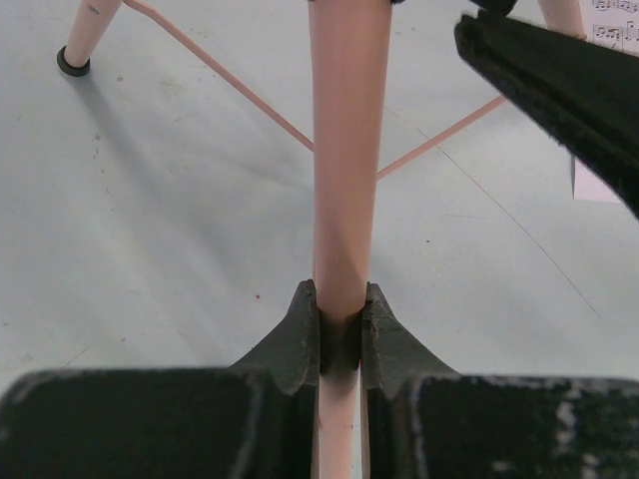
The distance between the lens and the point at <20, 115> is 0.323 m.
In this photo, of the point at <346, 201> and the point at <290, 150>, the one closer to the camera is the point at <346, 201>.
Between the point at <20, 115> and the point at <346, 201>, the distance is 0.326 m.
The depth of the point at <303, 69> is 0.327 m.
Relative to the camera, the point at <336, 329> sits at a depth of 0.102 m.
Looking through the camera, the point at <289, 36> is about 0.332 m away.
The range from the camera to the point at <217, 208> is 0.308 m.
